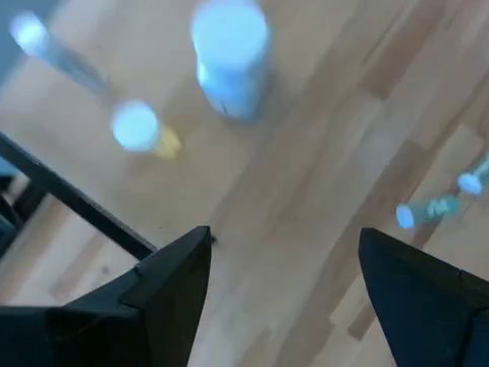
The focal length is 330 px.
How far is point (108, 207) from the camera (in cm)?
39.8
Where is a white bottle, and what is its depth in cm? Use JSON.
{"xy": [231, 34], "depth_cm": 16.6}
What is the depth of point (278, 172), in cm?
39.2
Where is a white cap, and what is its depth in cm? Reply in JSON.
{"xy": [136, 128], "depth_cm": 18.8}
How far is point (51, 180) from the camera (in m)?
0.22
